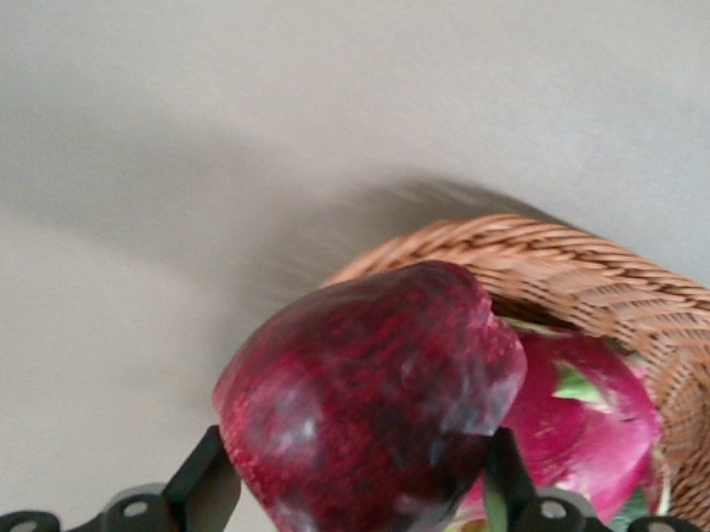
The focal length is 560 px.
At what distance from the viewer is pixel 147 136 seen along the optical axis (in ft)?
0.973

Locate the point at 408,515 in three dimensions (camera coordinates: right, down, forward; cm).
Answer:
(1.2, 5.6, 12.5)

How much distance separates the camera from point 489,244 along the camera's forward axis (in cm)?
26.2

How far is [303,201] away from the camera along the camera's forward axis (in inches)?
12.27

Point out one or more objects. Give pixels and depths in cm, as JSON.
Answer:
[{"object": "apple", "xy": [369, 415], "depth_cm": 12.1}]

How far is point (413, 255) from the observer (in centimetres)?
25.5

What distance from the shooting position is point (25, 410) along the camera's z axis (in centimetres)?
34.8

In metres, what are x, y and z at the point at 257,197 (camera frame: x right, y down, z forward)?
(-0.053, -0.038, 0.310)

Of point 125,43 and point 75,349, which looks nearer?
point 125,43

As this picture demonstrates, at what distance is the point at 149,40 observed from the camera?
281mm

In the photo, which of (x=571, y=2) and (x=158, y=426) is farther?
(x=158, y=426)

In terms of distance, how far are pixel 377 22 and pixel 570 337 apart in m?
0.190

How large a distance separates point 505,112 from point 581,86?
1.76 inches

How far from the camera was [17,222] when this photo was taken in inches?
12.17

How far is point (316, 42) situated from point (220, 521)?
22.7 cm

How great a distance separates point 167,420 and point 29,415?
80 mm

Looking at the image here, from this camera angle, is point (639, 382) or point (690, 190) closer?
point (639, 382)

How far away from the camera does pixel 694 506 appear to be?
0.364 m
